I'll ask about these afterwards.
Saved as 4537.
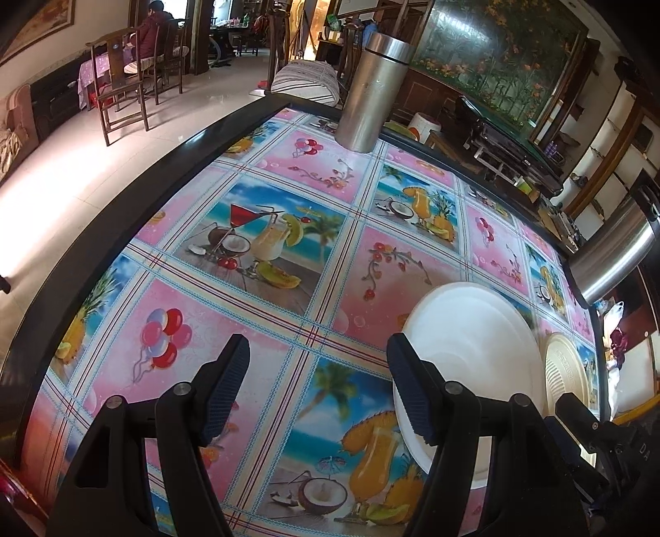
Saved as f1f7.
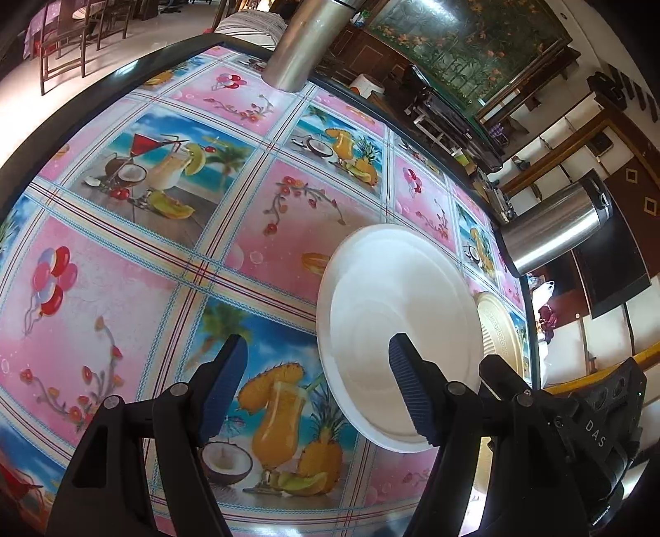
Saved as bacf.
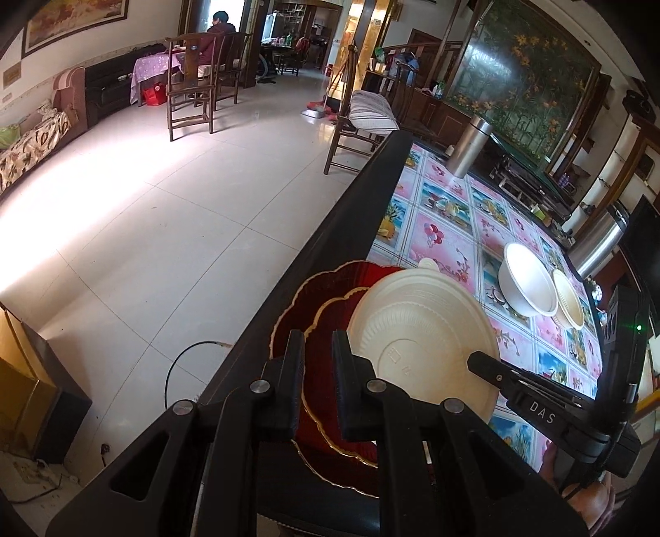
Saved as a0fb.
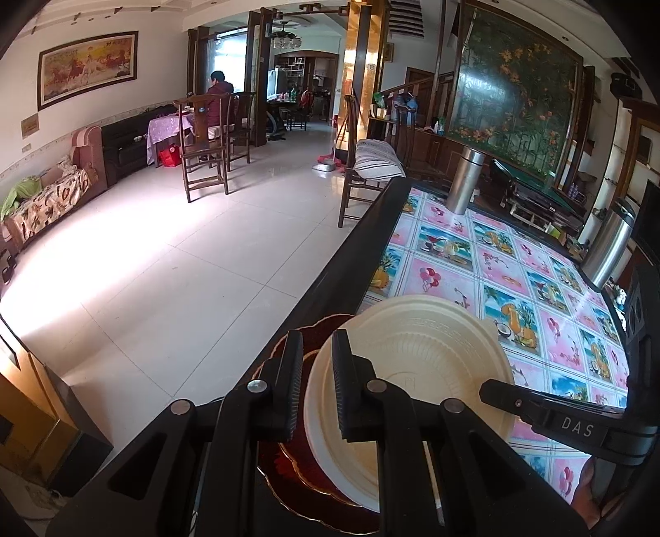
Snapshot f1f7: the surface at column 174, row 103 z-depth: 189 mm
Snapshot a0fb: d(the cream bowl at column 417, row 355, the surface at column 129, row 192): 3279 mm
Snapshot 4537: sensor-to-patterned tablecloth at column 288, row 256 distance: 216 mm
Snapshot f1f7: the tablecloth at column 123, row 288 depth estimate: 120 mm
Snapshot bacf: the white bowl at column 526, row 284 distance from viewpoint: 355 mm
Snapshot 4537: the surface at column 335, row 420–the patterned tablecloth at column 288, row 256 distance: 136 mm
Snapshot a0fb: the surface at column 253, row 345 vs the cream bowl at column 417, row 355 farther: The surface at column 253, row 345
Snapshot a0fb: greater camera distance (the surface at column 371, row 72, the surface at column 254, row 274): The surface at column 371, row 72
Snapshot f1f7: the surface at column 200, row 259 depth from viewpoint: 151 mm
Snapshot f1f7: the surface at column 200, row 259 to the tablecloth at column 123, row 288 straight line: 55 mm
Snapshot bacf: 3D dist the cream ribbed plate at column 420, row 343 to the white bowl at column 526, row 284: 360 mm
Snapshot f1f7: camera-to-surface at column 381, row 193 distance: 278 mm
